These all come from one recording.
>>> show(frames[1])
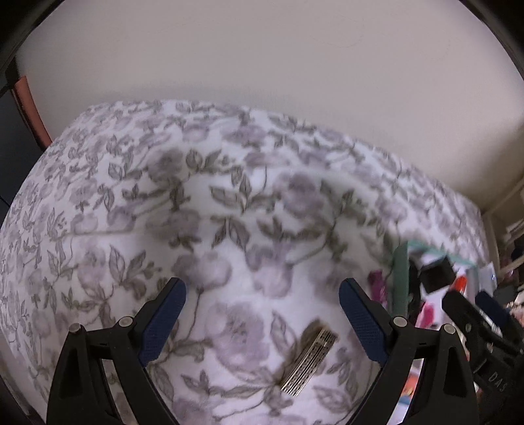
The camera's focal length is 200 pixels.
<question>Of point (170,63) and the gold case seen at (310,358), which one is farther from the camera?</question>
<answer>point (170,63)</answer>
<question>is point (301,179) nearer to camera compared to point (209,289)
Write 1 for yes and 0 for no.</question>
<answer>0</answer>
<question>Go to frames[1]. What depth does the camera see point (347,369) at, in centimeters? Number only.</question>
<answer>16.6</answer>
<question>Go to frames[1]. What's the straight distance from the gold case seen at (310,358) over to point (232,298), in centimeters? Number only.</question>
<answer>10.1</answer>
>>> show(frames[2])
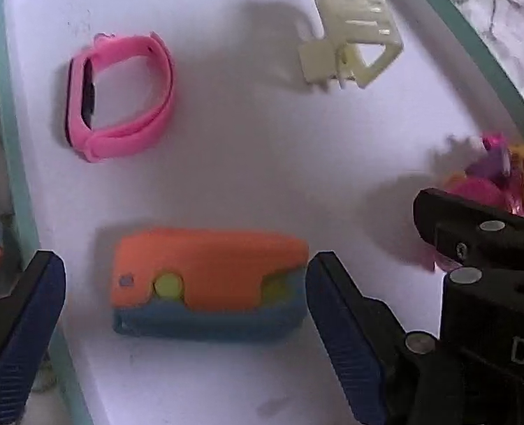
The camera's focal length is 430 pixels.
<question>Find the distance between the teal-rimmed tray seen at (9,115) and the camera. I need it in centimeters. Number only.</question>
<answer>15.3</answer>
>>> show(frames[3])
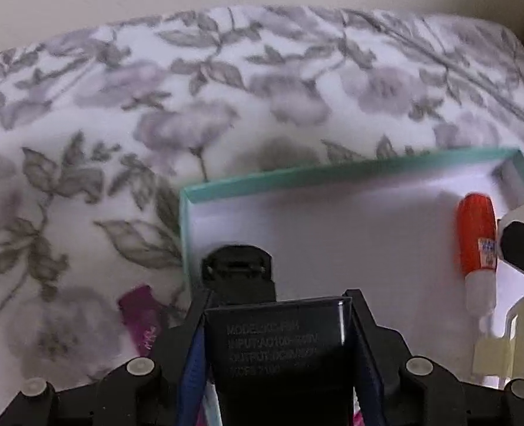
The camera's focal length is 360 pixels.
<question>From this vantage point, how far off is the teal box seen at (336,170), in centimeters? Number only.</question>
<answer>19.4</answer>
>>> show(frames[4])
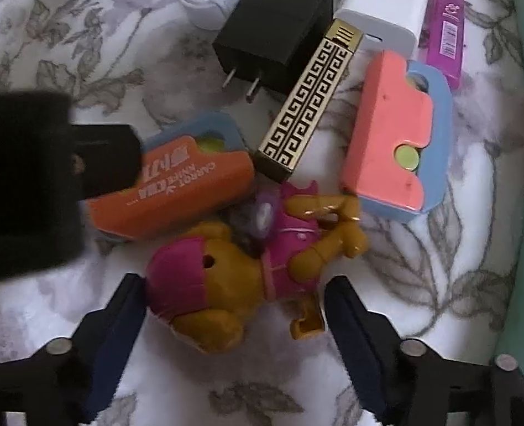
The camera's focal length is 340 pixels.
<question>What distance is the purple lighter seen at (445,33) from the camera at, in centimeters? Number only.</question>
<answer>13.9</answer>
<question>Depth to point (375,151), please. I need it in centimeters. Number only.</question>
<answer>12.0</answer>
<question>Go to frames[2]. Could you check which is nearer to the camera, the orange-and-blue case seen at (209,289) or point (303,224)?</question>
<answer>orange-and-blue case seen at (209,289)</answer>
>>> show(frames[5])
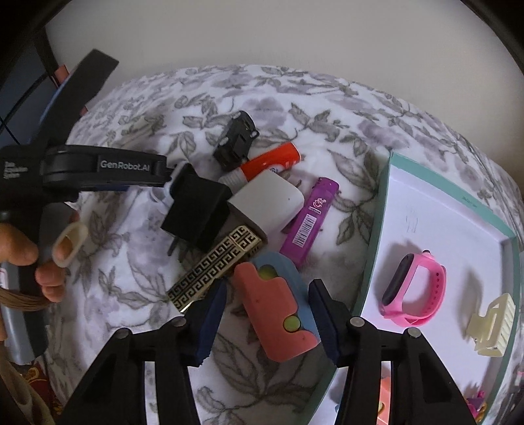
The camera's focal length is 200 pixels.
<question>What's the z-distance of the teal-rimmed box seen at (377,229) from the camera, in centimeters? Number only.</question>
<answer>12.9</answer>
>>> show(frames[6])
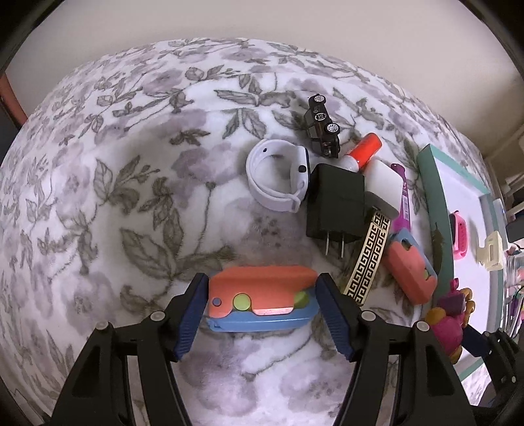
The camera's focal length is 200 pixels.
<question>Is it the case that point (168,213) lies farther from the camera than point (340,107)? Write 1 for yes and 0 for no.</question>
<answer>0</answer>
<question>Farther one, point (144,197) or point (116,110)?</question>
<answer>point (116,110)</answer>
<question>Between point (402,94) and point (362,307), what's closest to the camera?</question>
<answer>point (362,307)</answer>
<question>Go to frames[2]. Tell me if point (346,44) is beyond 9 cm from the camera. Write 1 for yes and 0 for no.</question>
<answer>1</answer>
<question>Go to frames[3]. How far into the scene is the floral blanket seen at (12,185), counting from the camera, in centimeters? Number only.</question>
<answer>20.9</answer>
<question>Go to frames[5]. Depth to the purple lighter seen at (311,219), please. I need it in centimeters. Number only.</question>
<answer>14.9</answer>
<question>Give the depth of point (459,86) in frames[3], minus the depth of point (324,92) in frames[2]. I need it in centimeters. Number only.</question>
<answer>7.3</answer>
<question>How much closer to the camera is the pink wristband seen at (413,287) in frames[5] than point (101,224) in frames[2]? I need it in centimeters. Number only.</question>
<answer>4.5</answer>
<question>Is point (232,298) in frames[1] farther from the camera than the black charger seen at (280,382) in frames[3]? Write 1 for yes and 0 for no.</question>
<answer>1</answer>
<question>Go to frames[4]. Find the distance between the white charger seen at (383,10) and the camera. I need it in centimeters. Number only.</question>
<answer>12.9</answer>
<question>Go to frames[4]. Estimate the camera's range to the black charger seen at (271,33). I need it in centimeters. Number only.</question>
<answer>13.2</answer>
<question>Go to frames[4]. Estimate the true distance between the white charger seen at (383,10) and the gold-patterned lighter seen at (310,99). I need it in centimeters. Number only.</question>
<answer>6.1</answer>
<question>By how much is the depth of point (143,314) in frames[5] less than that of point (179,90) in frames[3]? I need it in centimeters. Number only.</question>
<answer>11.6</answer>
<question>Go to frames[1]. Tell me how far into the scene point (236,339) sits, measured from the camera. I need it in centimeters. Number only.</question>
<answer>17.9</answer>
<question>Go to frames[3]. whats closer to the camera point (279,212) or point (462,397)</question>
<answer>point (462,397)</answer>
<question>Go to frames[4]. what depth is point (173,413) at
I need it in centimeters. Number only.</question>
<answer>12.2</answer>
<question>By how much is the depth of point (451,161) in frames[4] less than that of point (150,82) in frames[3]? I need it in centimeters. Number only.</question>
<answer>12.2</answer>
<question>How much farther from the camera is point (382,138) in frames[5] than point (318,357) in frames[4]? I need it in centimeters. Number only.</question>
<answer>6.9</answer>
